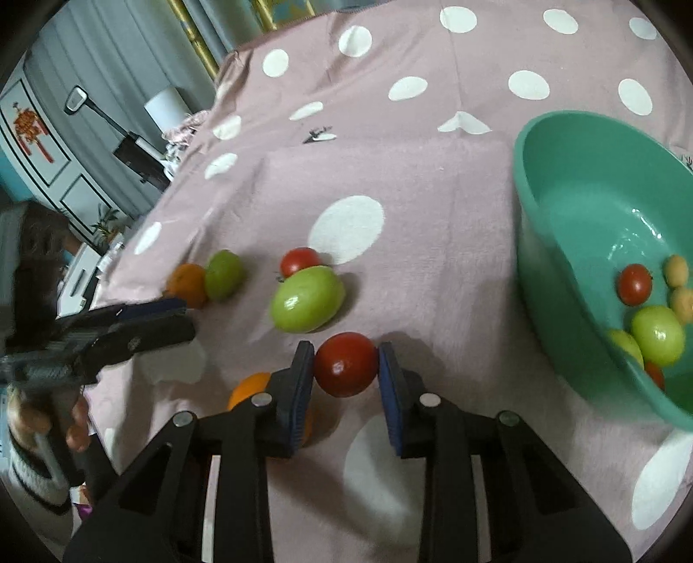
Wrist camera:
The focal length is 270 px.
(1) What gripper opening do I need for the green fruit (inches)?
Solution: About 1.4 in, judging by the image.
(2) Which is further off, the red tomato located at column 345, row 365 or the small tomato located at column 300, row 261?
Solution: The small tomato is farther.
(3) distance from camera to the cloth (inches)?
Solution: Approximately 7.5 in.
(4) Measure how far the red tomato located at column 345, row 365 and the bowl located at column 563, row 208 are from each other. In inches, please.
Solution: Approximately 7.6 in.
